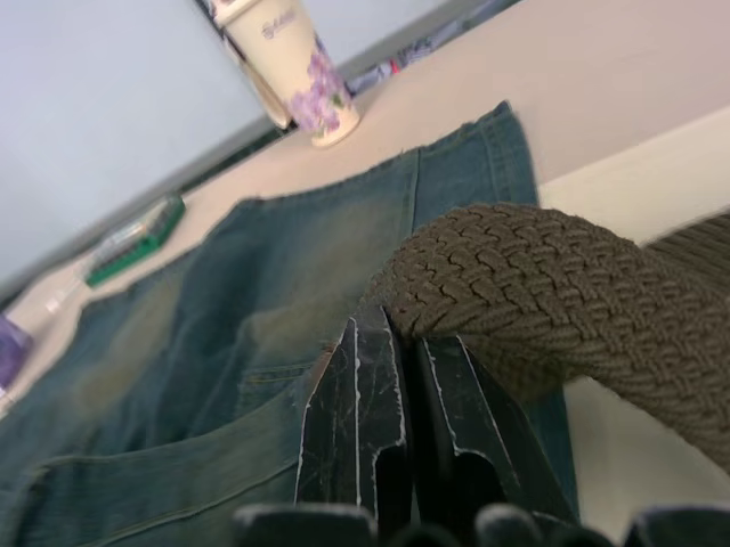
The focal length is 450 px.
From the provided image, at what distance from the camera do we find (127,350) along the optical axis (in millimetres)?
401

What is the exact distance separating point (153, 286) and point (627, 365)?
0.478m

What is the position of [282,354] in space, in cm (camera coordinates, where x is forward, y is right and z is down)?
(25.0, -4.6, 4.6)

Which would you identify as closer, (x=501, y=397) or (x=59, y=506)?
(x=501, y=397)

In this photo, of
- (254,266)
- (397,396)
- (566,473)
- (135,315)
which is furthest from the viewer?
(135,315)

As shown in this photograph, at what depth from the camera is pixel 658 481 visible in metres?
0.130

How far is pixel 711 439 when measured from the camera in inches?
3.07

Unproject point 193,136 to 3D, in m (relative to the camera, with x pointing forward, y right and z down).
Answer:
(0.769, -0.297, -0.234)

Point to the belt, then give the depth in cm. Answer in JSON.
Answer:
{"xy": [535, 290], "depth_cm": 8.0}

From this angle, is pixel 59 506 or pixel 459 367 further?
pixel 59 506

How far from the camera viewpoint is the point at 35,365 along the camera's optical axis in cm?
52.3

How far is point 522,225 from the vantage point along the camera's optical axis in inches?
3.52

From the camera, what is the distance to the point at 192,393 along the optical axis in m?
0.270

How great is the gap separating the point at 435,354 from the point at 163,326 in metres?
0.367

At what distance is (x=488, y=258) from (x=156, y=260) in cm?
53.7

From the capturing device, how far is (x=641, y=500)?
0.422ft

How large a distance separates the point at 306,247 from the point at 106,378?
21.3cm

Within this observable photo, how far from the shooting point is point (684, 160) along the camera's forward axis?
0.674ft
